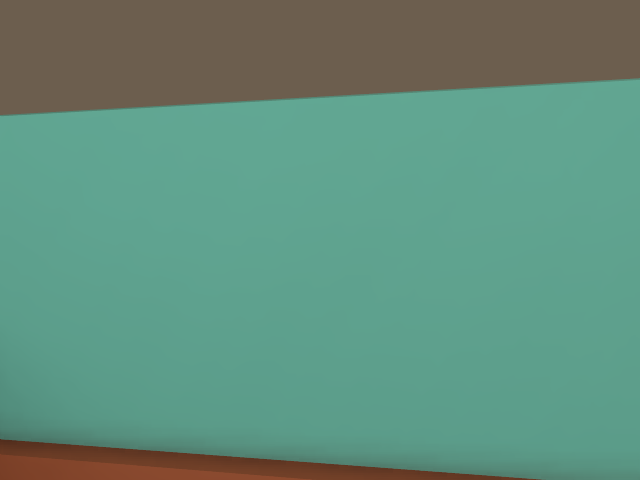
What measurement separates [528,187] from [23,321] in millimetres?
540

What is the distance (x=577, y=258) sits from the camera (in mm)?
444

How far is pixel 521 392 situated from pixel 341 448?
0.635 ft

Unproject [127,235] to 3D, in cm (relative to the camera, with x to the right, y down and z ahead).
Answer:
(-19.3, -0.5, 51.4)

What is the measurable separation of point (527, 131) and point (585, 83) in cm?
5.5

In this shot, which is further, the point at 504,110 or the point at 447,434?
the point at 447,434

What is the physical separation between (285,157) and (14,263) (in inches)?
12.73

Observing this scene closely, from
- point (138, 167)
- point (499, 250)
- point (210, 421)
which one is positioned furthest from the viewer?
point (210, 421)

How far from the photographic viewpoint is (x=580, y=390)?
0.478 meters

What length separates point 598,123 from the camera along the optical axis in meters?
0.411

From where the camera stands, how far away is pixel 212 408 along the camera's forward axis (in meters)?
0.557

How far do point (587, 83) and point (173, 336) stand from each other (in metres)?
0.450

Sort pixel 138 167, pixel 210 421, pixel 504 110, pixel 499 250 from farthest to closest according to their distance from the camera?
pixel 210 421, pixel 138 167, pixel 499 250, pixel 504 110

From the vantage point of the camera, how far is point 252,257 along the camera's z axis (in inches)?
19.57

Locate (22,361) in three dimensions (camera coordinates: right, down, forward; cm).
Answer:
(-34.0, 13.9, 58.4)

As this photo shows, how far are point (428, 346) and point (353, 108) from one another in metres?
0.234

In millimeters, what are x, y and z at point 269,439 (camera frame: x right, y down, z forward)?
(-55, 217, 556)

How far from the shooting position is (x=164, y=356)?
54.8 centimetres

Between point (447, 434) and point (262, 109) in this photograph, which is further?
point (447, 434)

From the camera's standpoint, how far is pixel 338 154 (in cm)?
45.4

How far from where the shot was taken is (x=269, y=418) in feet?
1.798

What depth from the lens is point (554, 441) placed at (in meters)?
0.498

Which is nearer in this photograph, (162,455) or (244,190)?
(244,190)
